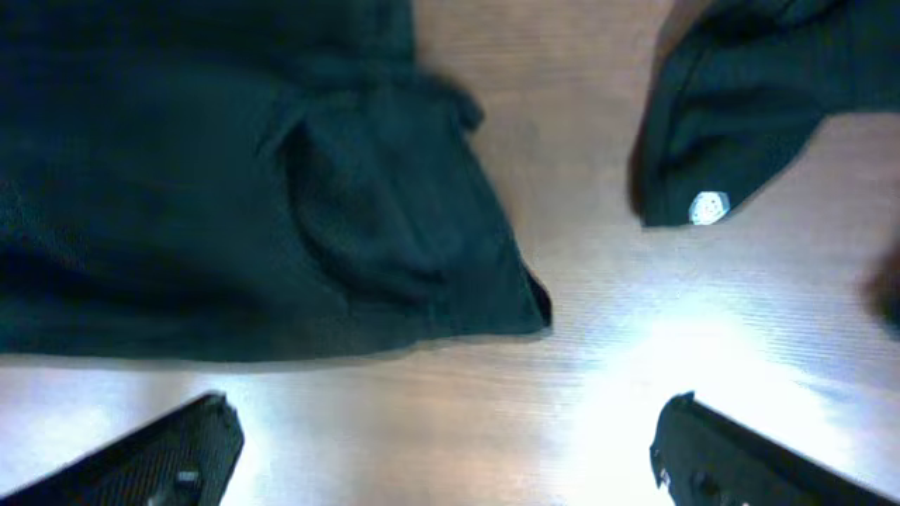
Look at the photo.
<question>How far must the fingertips go to be at the black garment located at (251, 215)? Report lengths in cm. Digits only.</question>
<answer>24.8</answer>
